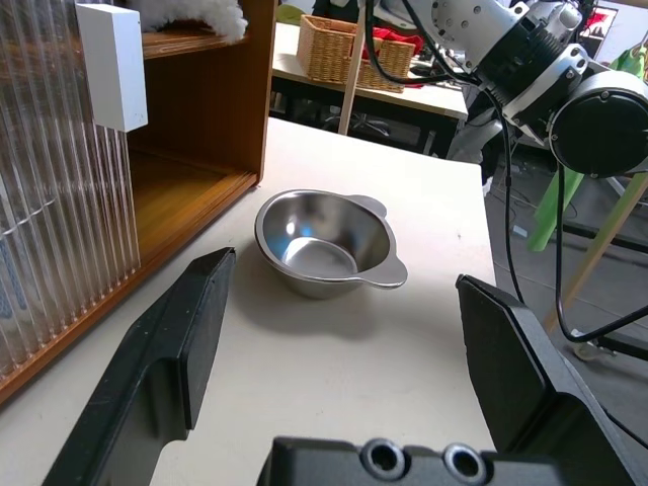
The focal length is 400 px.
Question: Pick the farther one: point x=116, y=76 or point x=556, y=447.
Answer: point x=116, y=76

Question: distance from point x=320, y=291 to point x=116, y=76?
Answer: 0.191 m

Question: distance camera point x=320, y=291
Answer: 0.306 m

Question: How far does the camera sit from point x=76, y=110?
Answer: 0.192 m

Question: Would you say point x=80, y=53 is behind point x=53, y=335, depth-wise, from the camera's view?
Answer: no

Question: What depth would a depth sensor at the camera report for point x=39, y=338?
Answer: 0.211 m

